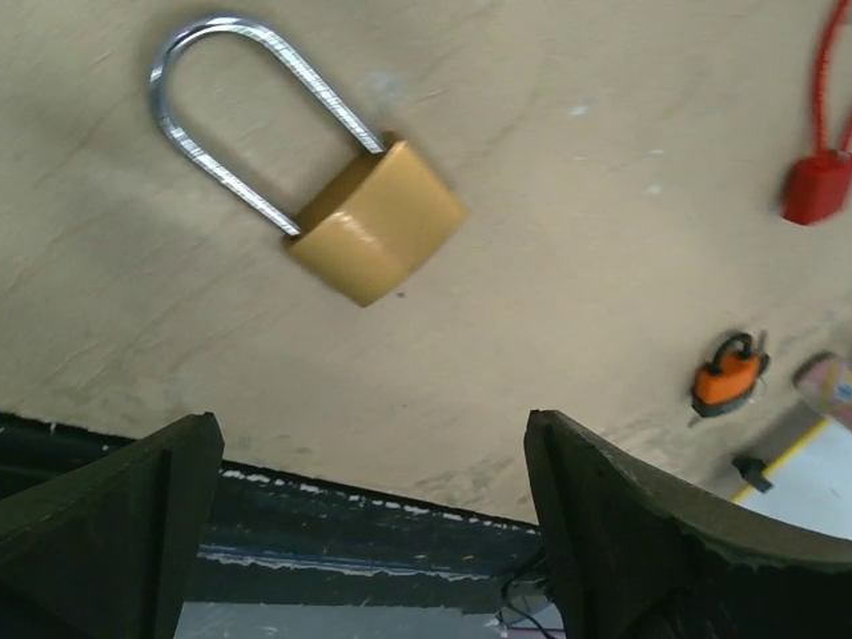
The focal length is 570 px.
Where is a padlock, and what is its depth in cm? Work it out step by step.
Location: (382, 216)
Edge pixels: (173, 33), (420, 265)
Apparent size = sqrt((420 - 173)^2 + (265 - 33)^2) = 339 px
True size ≈ 10.9 cm
Distance = focal length * true size / apparent size = 570 * 10.9 / 339 = 18.3 cm
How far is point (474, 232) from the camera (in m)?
0.245
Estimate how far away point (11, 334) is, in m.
0.195
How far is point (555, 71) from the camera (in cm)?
20.8
